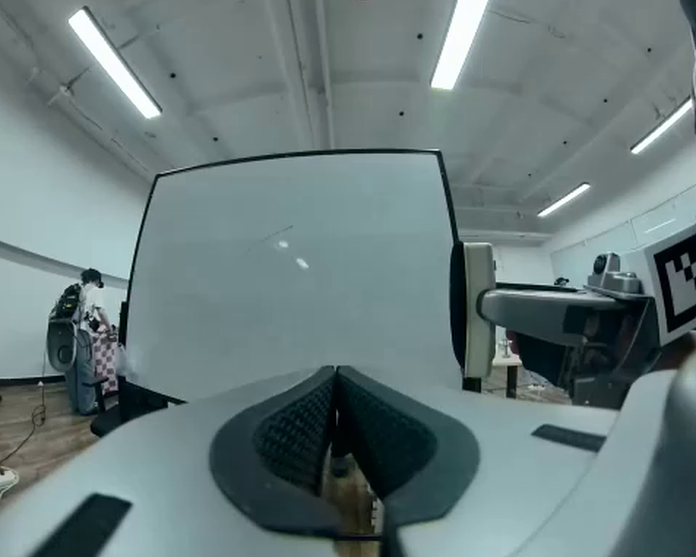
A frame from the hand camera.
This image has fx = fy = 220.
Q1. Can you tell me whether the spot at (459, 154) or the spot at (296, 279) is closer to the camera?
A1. spot at (296, 279)

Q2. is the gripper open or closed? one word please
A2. closed

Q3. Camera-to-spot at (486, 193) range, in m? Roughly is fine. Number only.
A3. 4.2

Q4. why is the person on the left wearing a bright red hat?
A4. the hat is actually black

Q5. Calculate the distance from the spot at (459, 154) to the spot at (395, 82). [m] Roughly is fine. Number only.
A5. 1.9

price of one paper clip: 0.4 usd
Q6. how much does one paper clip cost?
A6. 0.4 usd

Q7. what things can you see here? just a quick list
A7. white board-like panel, gripper fingers, ceiling lights, person, black and white marker, cable

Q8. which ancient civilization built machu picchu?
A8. the inca

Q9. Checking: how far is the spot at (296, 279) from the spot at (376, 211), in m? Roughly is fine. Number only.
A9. 0.4

